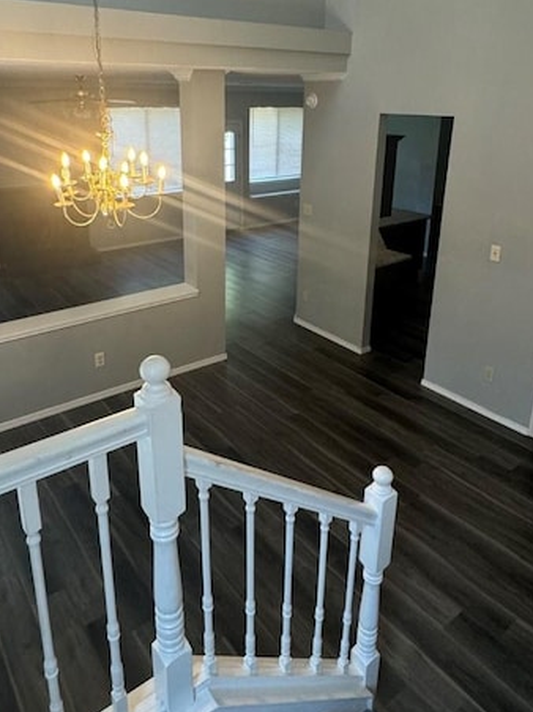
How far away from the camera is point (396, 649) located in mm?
2646

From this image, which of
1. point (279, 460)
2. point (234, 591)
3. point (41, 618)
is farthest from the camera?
point (279, 460)

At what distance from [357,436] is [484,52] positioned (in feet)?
9.46

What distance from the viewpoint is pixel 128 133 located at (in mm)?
7702

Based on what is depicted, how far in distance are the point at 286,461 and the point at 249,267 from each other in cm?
436

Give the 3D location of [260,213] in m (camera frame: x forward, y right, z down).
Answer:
(9.81, -0.13, -2.83)

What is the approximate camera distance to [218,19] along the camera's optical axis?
11.9 feet

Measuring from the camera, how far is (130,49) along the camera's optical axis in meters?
3.23

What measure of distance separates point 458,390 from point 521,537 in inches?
56.3

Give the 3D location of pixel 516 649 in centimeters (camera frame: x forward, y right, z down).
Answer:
(270, 111, 127)

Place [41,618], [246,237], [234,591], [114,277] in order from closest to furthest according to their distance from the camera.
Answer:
[41,618] < [234,591] < [114,277] < [246,237]

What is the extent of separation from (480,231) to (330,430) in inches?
73.5

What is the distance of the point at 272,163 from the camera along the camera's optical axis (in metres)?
9.83

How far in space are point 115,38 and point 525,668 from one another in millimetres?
4040

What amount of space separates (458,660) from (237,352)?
122 inches

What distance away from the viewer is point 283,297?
6.54 meters

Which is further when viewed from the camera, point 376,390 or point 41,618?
point 376,390

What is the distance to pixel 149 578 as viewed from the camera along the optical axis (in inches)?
112

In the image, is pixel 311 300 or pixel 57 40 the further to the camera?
pixel 311 300

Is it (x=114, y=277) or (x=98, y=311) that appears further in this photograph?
(x=114, y=277)

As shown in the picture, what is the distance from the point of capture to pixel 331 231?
501 cm

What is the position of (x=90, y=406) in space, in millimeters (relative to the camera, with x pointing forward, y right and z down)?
(4279, -1430, 353)

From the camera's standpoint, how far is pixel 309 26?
14.2 ft
